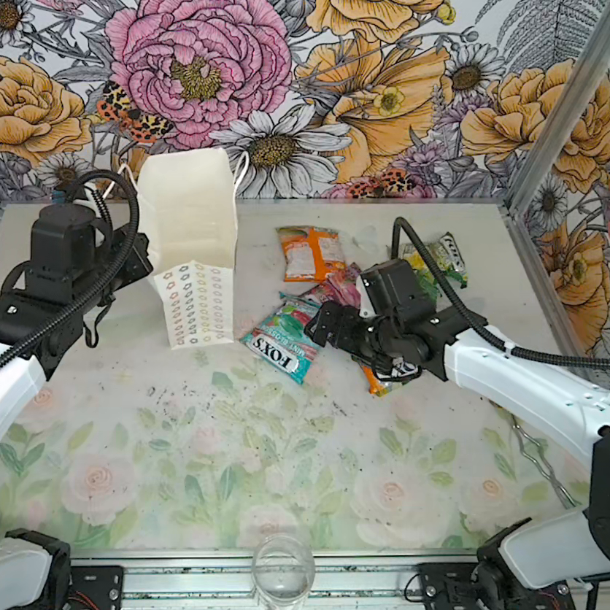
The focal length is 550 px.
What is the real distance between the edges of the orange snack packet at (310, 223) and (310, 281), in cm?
13.3
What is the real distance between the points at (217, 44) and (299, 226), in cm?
40.1
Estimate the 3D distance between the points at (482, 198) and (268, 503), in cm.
85.6
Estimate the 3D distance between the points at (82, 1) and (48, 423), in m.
0.706
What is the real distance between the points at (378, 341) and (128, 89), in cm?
66.3
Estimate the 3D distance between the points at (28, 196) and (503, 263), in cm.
104.6
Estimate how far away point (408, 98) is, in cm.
107.6
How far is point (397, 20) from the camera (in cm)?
96.1
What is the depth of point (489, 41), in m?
0.991
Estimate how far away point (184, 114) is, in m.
1.096
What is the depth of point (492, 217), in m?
1.236
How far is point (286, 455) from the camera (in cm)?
88.2
